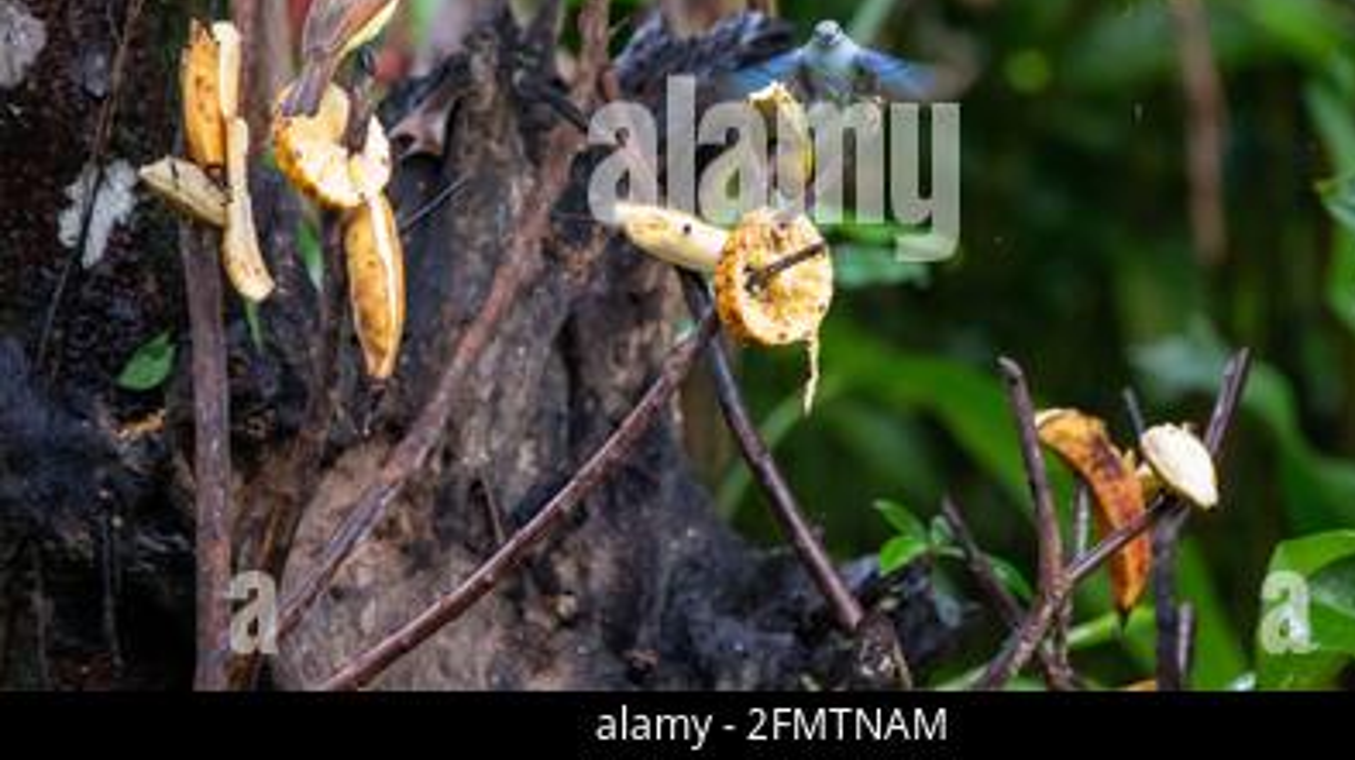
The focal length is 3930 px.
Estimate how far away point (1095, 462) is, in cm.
264.8
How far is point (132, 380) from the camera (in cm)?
256.8
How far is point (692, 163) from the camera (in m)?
2.83
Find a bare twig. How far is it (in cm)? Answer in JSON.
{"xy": [208, 455], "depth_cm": 239.2}
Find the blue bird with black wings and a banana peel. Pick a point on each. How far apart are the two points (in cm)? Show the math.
Blue bird with black wings: at (840, 73), depth: about 259.2 cm
Banana peel: at (1105, 493), depth: about 265.3 cm
Gap across the image: about 33.4 cm
Depth gap = 265.3 - 259.2 = 6.1 cm
Straight-line distance = sqrt(gap across the image^2 + depth gap^2) = sqrt(33.4^2 + 6.1^2) = 34.0 cm
